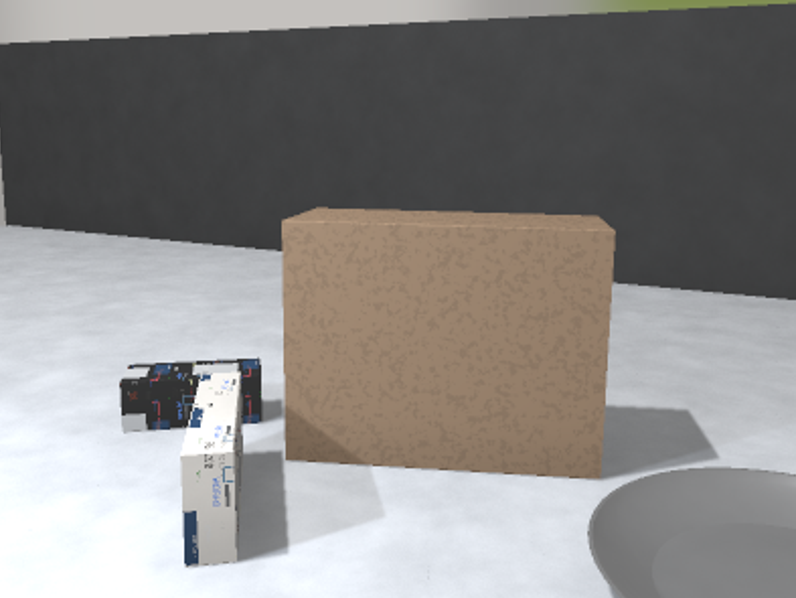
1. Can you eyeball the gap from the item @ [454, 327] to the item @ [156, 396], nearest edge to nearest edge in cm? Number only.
3.9
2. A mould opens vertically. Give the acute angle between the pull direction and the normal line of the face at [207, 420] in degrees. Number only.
0
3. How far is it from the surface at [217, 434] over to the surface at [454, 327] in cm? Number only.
17.1
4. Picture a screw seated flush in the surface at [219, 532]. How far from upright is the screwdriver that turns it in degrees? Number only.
90
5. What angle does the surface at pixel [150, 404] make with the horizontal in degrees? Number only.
90
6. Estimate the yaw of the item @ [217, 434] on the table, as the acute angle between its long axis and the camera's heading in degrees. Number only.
10
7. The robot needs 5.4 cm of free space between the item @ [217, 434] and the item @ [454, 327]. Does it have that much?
nope
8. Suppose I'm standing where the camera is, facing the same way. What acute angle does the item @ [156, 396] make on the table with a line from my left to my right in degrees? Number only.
11
